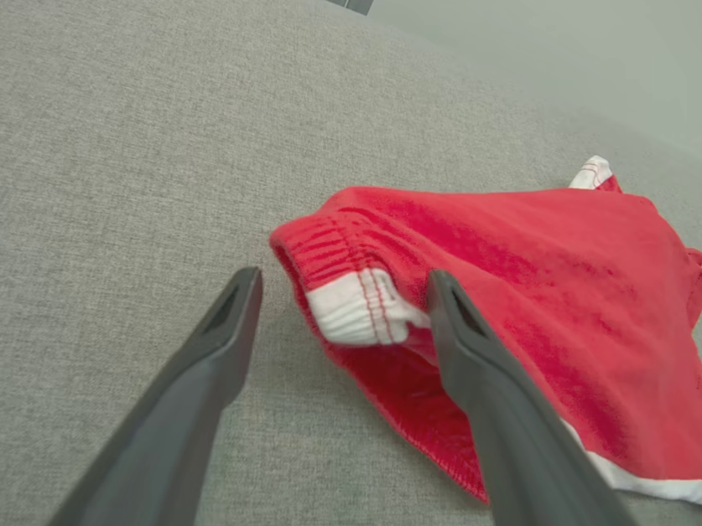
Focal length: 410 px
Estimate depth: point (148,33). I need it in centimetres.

The camera is 23.8 centimetres from point (148,33).

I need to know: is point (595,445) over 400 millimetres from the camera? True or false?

False.

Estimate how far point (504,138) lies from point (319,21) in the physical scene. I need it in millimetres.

Close to 179 millimetres.

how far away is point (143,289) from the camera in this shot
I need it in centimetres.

About 16.0 centimetres.

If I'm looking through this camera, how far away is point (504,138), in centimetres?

The depth is 33.2 centimetres.

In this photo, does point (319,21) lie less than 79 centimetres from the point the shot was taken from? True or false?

True.

